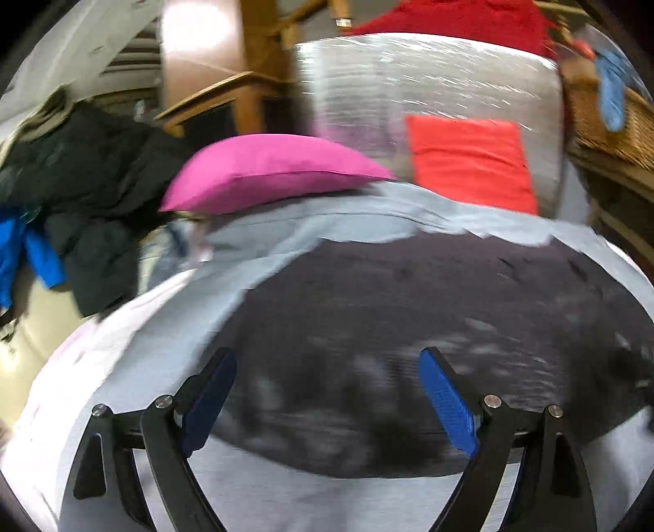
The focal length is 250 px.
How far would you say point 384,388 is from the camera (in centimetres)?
16.2

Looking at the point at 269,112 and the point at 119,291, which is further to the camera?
the point at 269,112

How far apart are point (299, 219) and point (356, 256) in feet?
0.51

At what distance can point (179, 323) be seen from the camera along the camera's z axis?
299 mm

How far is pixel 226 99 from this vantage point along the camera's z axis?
1.879 ft

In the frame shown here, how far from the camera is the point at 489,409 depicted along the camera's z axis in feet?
0.19

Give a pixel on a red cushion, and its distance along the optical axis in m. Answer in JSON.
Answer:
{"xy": [469, 163], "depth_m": 0.496}

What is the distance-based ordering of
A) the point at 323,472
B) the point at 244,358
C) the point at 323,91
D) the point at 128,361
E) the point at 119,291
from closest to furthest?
the point at 323,472 → the point at 244,358 → the point at 128,361 → the point at 119,291 → the point at 323,91

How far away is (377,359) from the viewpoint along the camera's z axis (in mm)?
183

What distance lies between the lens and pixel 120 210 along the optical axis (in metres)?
0.35

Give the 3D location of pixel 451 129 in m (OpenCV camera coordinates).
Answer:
(0.338, -0.402, 0.519)

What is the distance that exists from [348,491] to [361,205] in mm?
403

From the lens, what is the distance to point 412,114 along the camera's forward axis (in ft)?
1.95

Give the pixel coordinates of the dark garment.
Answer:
(429, 310)

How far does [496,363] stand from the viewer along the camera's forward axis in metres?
0.15

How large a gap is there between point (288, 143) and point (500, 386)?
1.432 feet

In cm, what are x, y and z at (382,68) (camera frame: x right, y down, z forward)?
(17.1, -61.4, 52.5)

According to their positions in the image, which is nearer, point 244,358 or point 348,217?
point 244,358

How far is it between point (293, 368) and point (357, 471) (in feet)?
0.31

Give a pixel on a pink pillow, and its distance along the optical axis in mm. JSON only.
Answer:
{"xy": [266, 175], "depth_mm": 370}
